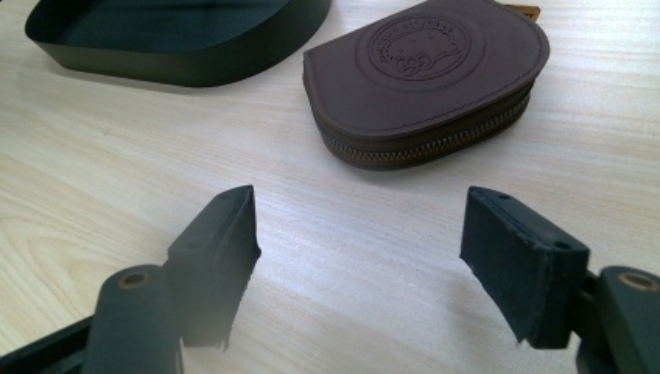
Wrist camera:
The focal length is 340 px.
depth at the surface at [147, 86] - 25.1 cm
farther from camera (the surface at [108, 337] vs the surface at [544, 83]) - the surface at [544, 83]
lens-to-surface at [21, 111] distance - 27.6 cm
more distant of the surface at [91, 357] / the surface at [271, 159] - the surface at [271, 159]
